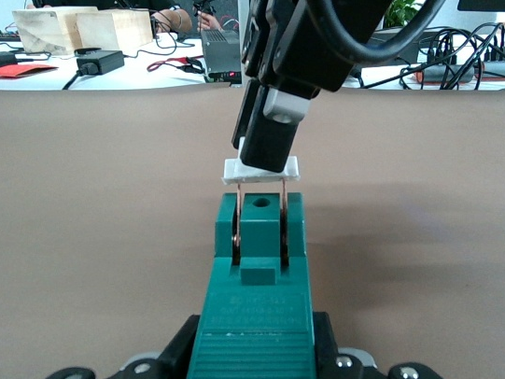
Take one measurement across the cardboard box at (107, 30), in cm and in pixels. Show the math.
True size: about 20.0 cm
Edge pixels: (79, 30), (151, 30)
Size in the image = 151 - 79 = 72 px
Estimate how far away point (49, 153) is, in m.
0.35
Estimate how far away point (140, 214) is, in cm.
25.6
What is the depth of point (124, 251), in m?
0.22
